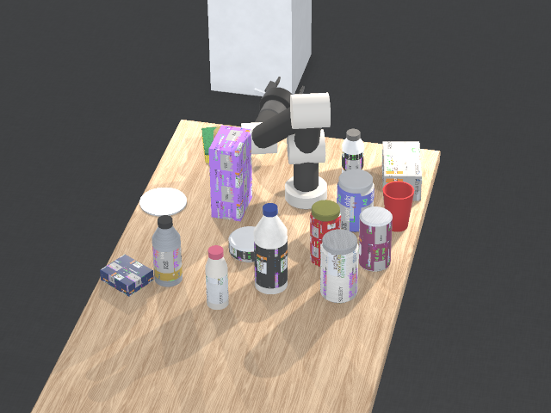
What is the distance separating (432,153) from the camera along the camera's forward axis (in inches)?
145.60

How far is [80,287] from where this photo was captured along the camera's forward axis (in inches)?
175.38

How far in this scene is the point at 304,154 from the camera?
345.6 cm

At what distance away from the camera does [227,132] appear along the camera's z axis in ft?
11.332

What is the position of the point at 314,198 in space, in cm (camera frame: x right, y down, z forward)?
(8.4, -1.7, 351.4)

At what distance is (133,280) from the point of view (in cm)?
329.4

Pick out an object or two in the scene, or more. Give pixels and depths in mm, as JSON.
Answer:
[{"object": "bottle", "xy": [270, 252], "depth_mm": 3236}]

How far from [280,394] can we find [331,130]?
2.097 metres

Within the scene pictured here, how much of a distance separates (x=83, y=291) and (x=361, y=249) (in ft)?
4.301

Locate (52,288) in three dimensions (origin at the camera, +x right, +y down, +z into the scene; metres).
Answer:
(-0.604, 0.222, 4.453)

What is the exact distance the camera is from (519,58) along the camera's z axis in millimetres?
5405

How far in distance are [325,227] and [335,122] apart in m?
1.831

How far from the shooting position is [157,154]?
4970 millimetres

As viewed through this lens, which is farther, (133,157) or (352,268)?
(133,157)

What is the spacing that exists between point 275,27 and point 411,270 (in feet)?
3.250

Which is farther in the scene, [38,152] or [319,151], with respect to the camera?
[38,152]

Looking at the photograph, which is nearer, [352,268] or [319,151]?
[352,268]

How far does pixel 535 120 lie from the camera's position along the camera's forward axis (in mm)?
5100
